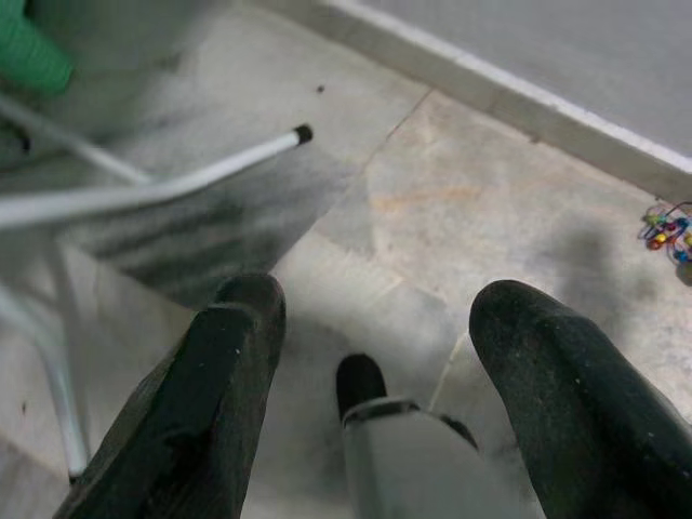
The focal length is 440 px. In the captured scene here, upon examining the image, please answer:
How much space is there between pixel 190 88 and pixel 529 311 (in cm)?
79.8

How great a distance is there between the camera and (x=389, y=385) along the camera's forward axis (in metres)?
0.628

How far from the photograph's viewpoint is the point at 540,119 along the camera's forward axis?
24.89 inches

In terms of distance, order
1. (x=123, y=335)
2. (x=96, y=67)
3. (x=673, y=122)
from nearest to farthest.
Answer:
1. (x=673, y=122)
2. (x=123, y=335)
3. (x=96, y=67)

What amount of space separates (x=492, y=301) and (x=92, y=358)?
0.688 m

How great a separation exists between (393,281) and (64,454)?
53.2 centimetres

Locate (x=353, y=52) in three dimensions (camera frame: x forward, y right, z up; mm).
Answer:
(706, 7, 330)

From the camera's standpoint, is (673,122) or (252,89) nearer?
(673,122)

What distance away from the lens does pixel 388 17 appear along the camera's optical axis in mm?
618

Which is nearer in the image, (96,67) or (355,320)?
(355,320)

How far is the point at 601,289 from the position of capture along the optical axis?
2.093 feet

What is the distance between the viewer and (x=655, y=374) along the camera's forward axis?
61.7cm

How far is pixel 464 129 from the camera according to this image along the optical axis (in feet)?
2.238

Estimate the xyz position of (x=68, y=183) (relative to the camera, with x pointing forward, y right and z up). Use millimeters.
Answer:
(733, -466, 126)

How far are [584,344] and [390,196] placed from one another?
61.2 cm

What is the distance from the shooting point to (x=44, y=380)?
63.5 centimetres

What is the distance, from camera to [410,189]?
2.201 ft

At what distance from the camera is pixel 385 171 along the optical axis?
676 millimetres

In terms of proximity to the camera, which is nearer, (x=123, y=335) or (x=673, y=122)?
(x=673, y=122)

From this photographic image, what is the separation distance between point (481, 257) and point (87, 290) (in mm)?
588

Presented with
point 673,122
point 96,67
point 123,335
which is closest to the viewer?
point 673,122

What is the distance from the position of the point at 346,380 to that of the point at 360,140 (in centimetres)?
36.0

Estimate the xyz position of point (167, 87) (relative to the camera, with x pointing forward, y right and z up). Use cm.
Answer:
(77.5, -31.9, 30.2)
